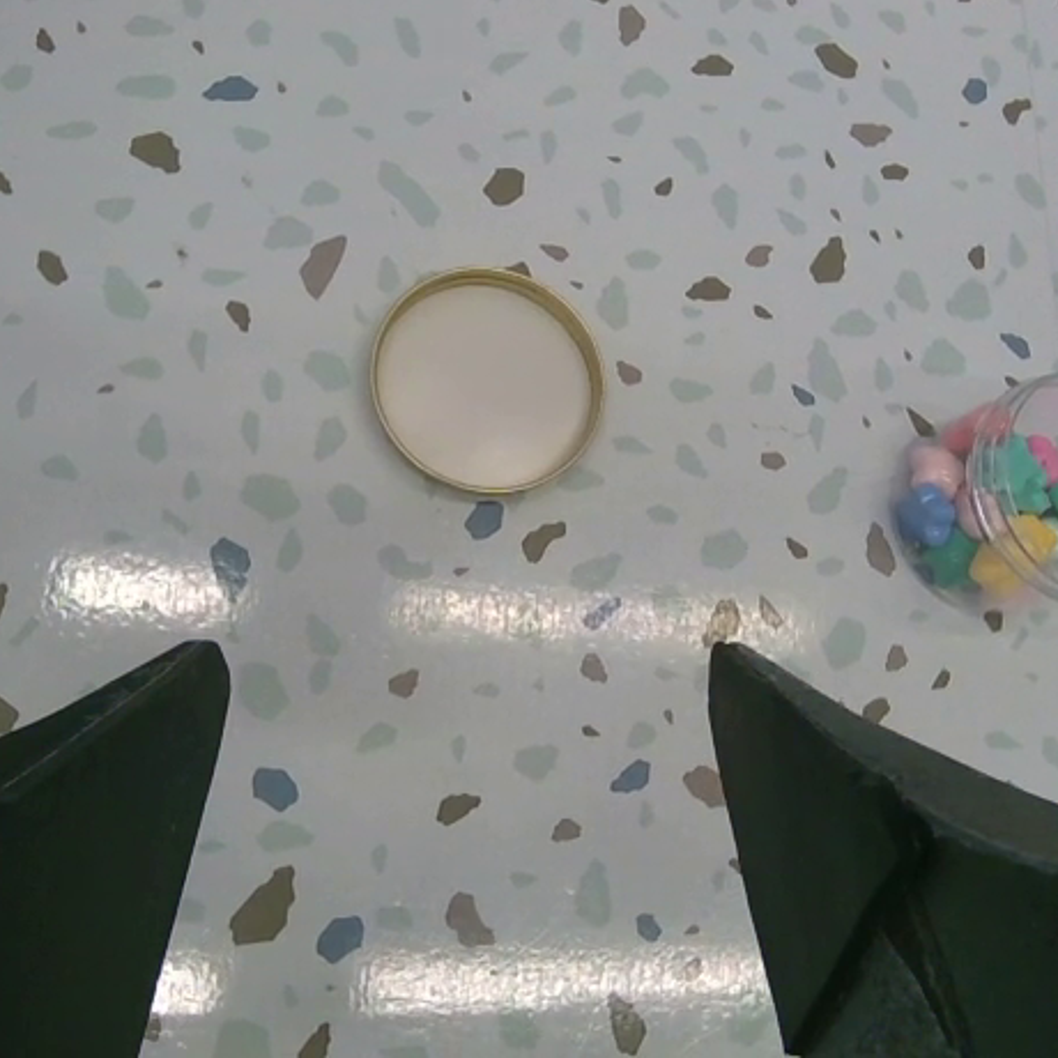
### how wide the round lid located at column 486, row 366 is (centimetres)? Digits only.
8.5

